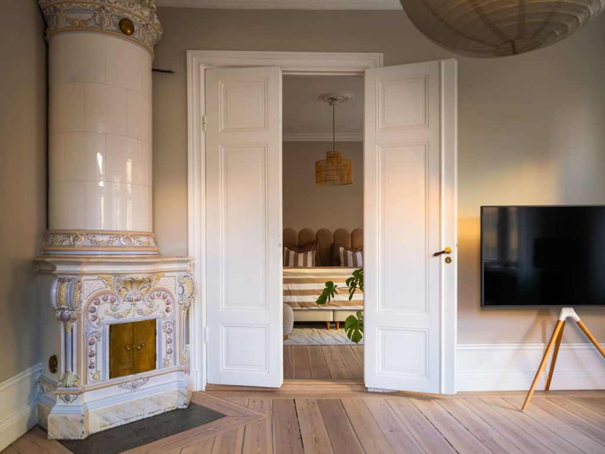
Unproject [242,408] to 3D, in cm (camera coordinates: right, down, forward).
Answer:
(-38, 116, 263)

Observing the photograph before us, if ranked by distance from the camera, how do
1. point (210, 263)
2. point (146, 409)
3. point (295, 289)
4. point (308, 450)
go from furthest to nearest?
point (295, 289) > point (210, 263) > point (146, 409) > point (308, 450)

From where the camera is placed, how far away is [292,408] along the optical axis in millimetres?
2637

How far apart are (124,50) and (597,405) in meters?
3.79

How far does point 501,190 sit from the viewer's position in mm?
3010

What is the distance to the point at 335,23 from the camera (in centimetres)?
303

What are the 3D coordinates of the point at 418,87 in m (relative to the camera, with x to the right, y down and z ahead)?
(0.80, -0.96, 2.85)

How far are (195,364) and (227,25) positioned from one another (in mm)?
2458

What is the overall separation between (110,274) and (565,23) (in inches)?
91.6

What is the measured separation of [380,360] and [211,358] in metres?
1.21

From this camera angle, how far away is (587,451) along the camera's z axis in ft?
6.79

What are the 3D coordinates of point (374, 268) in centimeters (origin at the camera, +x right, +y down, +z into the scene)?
(51, 29, 290)

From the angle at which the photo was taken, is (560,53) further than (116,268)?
Yes

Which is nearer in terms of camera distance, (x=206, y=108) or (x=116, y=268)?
(x=116, y=268)

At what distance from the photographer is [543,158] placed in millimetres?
3014

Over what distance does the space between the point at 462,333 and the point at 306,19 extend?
2554 millimetres

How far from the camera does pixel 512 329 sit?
300 cm

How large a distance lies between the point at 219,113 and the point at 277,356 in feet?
5.89

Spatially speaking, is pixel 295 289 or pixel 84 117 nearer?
pixel 84 117

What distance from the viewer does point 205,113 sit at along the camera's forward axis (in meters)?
3.00

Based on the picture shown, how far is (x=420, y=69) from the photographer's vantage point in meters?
2.84

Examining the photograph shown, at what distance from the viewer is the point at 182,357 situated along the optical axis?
268 cm

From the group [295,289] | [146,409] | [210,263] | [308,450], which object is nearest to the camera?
[308,450]
